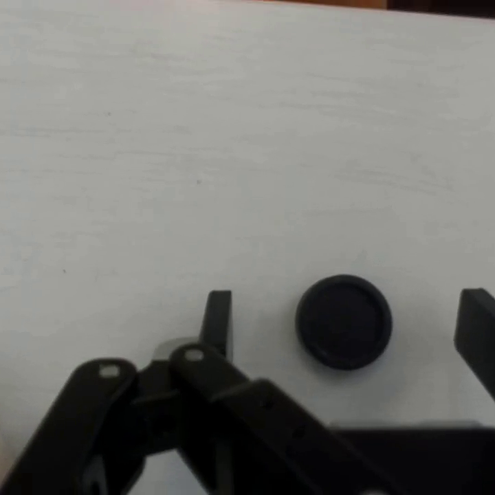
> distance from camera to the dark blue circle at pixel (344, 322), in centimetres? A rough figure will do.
Approx. 17 cm
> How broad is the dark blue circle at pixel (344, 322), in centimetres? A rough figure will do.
Approx. 3 cm
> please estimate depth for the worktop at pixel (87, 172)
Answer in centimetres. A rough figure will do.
Approx. 17 cm
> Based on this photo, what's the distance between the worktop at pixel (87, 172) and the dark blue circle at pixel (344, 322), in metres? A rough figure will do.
Approx. 0.10 m
